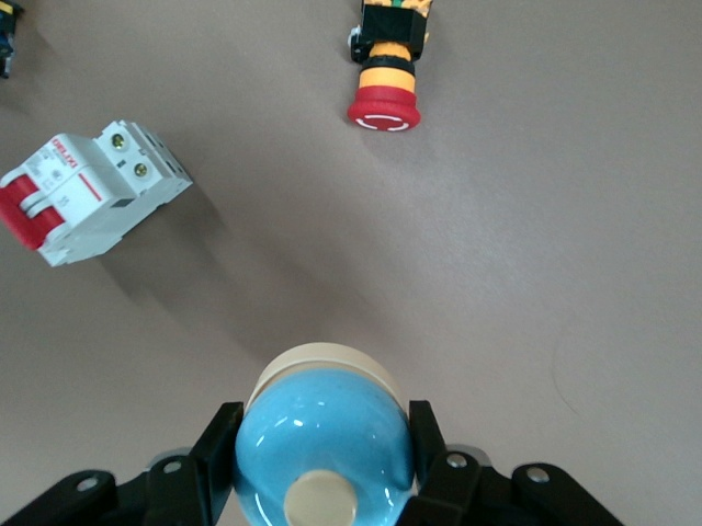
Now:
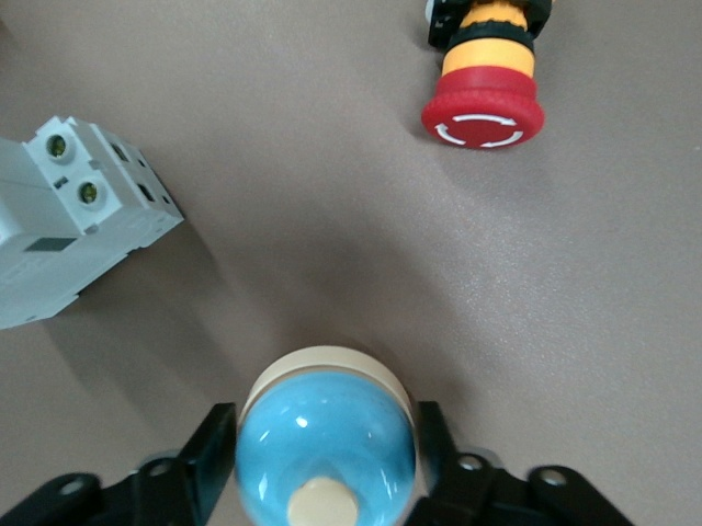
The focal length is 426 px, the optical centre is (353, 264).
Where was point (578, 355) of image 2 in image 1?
[452, 261]
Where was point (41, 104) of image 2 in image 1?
[80, 101]
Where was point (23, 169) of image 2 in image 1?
[100, 157]
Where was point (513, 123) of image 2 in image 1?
[401, 120]
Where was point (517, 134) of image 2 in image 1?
[405, 124]
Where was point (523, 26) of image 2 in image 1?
[406, 57]
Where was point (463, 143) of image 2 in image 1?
[376, 128]
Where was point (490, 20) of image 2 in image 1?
[385, 54]
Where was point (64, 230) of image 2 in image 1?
[128, 194]
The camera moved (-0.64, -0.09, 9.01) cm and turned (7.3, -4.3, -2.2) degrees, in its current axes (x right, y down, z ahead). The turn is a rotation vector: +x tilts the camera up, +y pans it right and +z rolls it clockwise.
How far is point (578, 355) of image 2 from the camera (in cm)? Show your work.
Same point in image 1: (452, 261)
Lens distortion: small
With the camera's turn undone = (452, 261) rotated by (-7.3, 4.3, 2.2) degrees = (486, 321)
Shift in x = 486 - 578 = -92 px
Pixels from centre = 486 - 353 = 133 px
Depth = (focal length · move right - pixels from centre · move ahead) / shift = (426 · (-0.64) - 133 · 9.01) / (-92) = (-272.64 - 1198.33) / (-92) = -1470.97 / (-92) = 16.0 cm
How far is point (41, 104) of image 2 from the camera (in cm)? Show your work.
Same point in image 1: (80, 101)
Lens distortion: small
With the camera's turn undone = (80, 101) rotated by (-7.3, 4.3, 2.2) degrees = (137, 157)
Shift in x = 137 - 41 = 96 px
Pixels from centre = 137 - 353 = -216 px
Depth = (focal length · move right - pixels from centre · move ahead) / shift = (426 · (-0.64) - (-216) · 9.01) / 96 = (-272.64 - (-1946.16)) / 96 = 1673.52 / 96 = 17.4 cm
